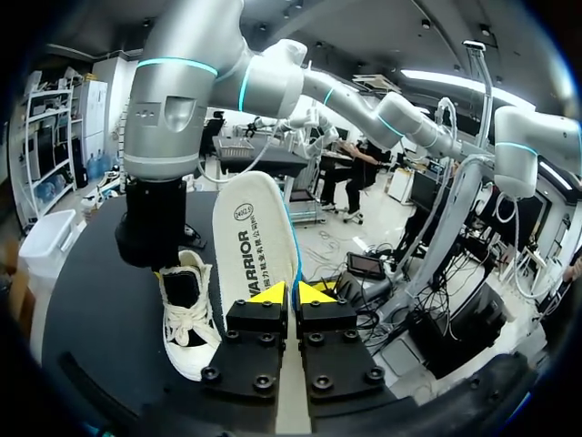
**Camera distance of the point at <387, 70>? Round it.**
134 inches

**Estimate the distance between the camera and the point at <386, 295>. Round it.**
44 inches

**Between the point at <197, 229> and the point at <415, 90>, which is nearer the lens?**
The point at <197, 229>

